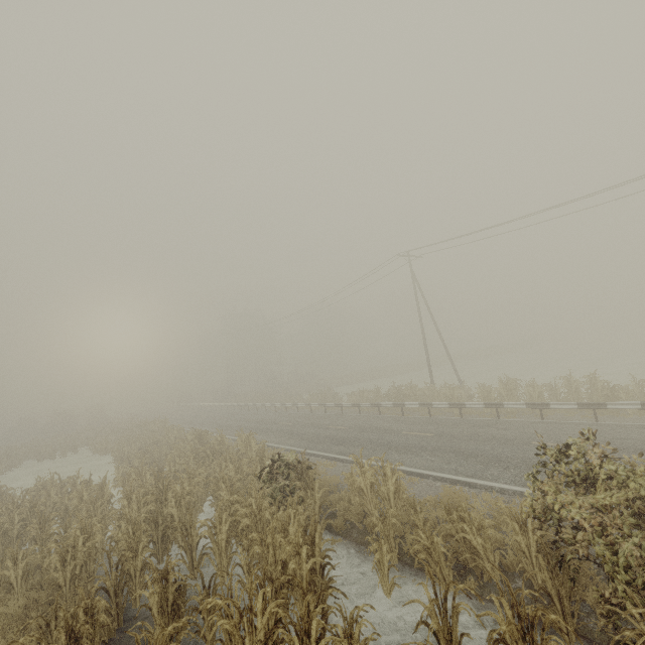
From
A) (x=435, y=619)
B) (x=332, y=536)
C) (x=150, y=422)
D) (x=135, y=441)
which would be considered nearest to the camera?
(x=435, y=619)

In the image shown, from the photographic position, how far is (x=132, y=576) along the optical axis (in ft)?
24.5

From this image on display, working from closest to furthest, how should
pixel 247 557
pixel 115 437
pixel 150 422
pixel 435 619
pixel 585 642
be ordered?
pixel 435 619
pixel 585 642
pixel 247 557
pixel 150 422
pixel 115 437

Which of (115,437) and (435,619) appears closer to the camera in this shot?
(435,619)

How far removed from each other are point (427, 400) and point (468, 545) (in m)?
16.6

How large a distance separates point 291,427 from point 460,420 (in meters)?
11.0

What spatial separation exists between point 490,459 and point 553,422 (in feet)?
17.2

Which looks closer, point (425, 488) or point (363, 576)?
point (363, 576)

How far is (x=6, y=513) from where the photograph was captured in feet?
38.1

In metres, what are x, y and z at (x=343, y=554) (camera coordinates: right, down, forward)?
(0.53, 5.91, 8.21)

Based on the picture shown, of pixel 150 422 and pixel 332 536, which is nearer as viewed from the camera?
pixel 332 536

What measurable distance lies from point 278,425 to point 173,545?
13.9m

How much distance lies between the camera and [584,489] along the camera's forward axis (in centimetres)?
564

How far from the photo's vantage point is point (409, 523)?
27.9 ft

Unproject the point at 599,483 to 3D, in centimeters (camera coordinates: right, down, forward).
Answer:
(451, 262, 525)

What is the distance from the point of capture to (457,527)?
6.56 m

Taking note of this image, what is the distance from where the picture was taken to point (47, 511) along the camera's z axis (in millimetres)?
12500

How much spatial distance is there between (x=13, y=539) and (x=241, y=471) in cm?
748
